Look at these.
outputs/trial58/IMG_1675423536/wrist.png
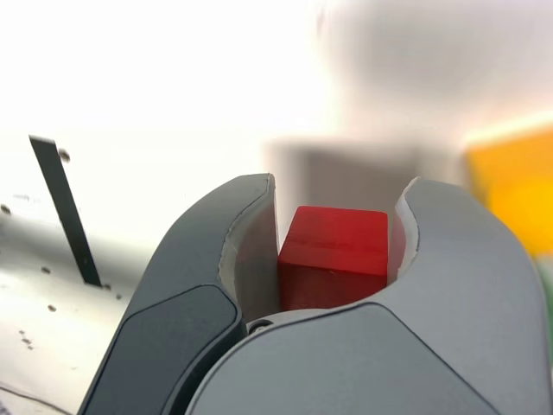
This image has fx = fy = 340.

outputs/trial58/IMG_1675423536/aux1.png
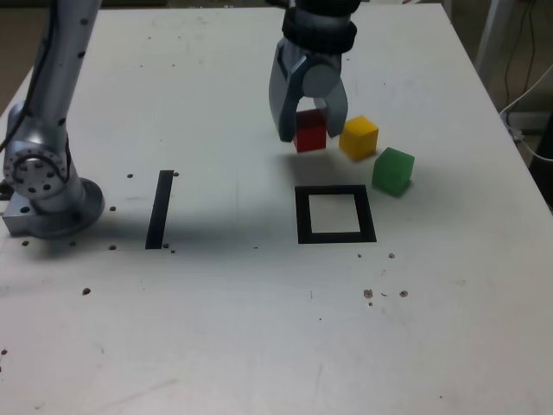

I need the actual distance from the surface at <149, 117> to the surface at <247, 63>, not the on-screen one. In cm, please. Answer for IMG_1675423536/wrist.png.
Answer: roughly 6.9 centimetres
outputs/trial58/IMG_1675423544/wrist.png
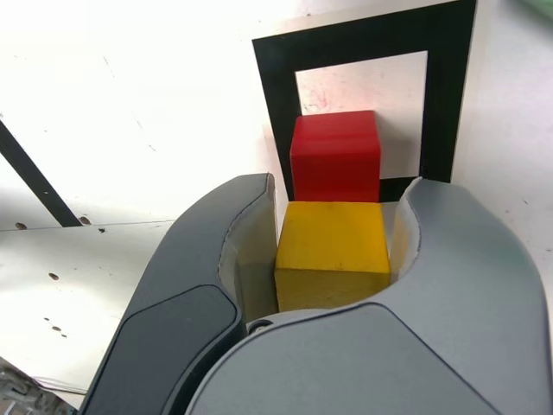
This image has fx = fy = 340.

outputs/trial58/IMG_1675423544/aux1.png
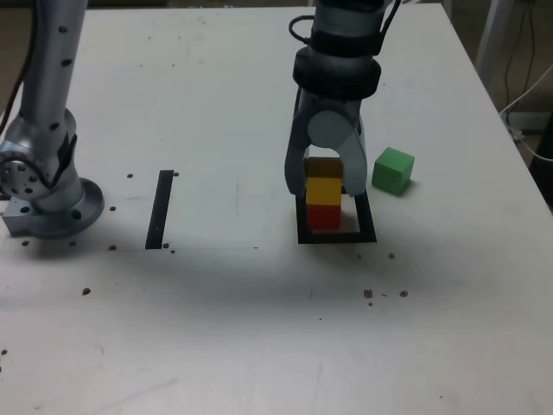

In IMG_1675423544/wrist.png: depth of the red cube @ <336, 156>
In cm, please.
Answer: Maybe 15.0 centimetres.
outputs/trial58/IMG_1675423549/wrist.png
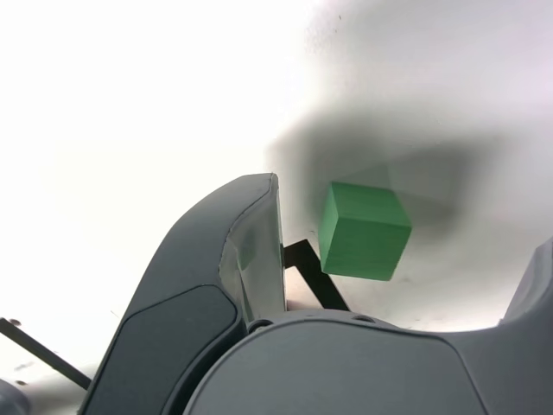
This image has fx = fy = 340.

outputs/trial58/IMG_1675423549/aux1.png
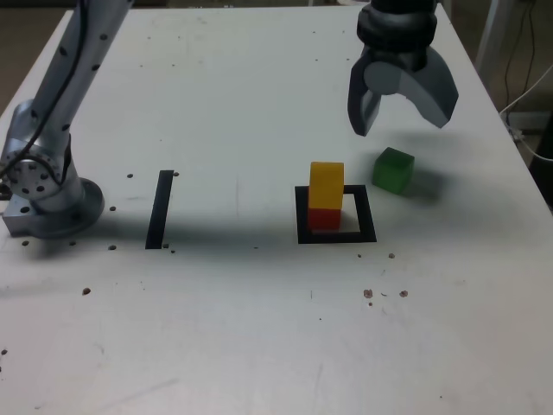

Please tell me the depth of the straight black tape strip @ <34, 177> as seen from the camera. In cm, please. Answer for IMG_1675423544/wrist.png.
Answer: About 23.9 centimetres.
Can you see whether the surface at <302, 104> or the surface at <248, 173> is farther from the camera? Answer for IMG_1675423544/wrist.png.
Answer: The surface at <248, 173> is the farther one.
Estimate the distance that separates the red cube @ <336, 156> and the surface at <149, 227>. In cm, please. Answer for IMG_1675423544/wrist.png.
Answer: Close to 16.7 centimetres.
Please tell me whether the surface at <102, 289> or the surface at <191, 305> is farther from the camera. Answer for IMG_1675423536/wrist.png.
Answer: The surface at <102, 289> is more distant.
